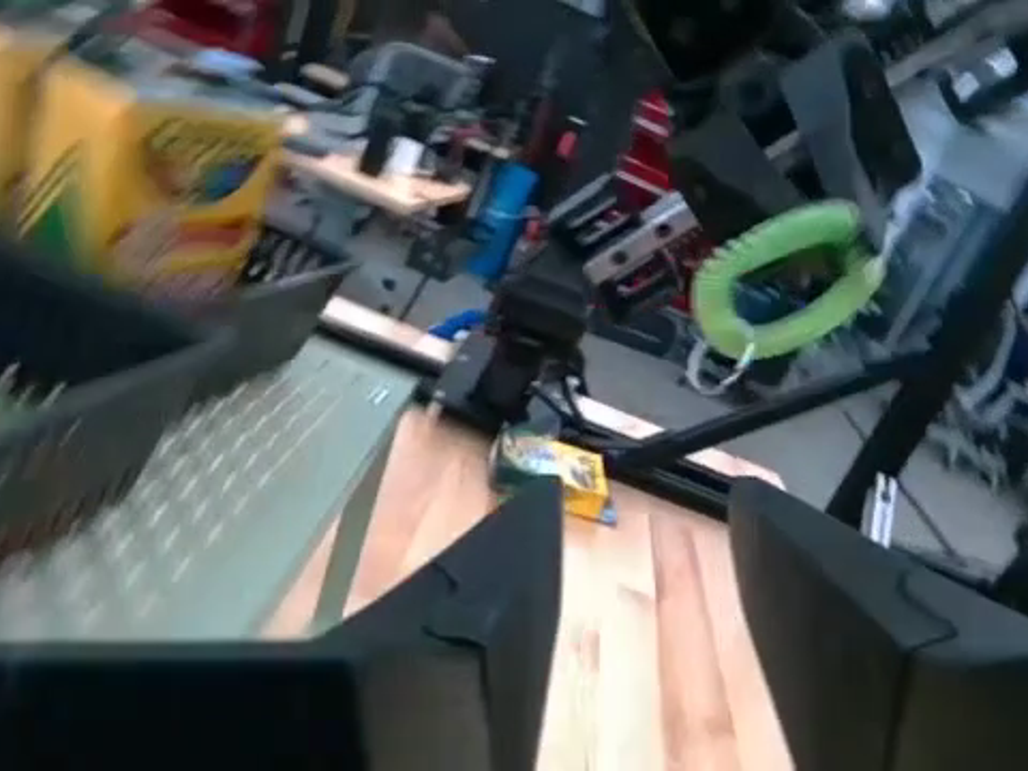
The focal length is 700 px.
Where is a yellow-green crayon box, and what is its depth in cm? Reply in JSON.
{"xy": [150, 174], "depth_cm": 21.0}
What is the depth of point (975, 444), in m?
4.229
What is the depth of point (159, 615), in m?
0.163
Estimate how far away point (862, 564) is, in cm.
7.3
